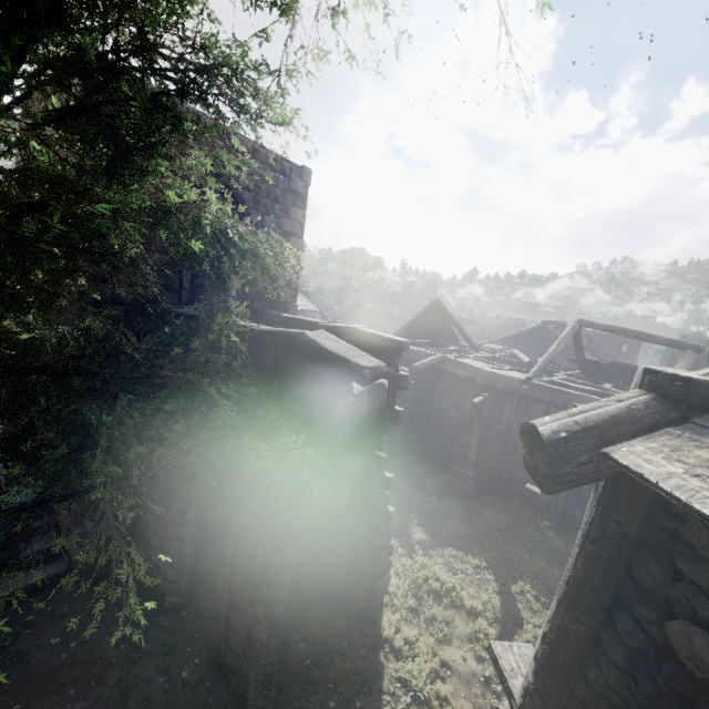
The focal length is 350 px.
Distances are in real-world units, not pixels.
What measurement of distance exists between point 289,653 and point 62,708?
385 cm

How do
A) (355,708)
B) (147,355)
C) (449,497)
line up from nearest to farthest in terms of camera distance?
(147,355)
(355,708)
(449,497)

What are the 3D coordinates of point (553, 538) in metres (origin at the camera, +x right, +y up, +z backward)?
(7.72, -7.16, -13.76)

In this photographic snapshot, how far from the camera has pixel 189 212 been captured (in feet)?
11.3

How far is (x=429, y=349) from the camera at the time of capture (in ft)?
72.4

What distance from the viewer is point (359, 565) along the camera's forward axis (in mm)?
8805

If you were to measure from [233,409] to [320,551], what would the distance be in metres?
6.92

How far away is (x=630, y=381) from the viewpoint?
20406 millimetres

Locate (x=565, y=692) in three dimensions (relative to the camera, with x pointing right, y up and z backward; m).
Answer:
(1.76, -2.82, -2.95)

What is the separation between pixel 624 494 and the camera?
2672mm

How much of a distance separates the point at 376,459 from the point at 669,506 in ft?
21.9

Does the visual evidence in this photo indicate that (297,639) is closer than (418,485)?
Yes

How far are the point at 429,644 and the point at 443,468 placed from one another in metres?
10.7

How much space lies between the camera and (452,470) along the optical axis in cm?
1867

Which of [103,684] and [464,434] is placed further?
[464,434]

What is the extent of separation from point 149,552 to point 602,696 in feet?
29.7

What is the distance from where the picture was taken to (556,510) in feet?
49.2

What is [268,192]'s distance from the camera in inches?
399

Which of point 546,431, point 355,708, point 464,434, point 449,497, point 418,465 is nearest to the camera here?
point 546,431

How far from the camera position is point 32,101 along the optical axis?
27.3 feet

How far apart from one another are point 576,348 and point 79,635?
23497mm

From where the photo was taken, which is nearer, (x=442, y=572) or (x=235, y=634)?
(x=235, y=634)

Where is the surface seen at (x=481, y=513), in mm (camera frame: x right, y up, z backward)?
(5328, -6678, -14891)
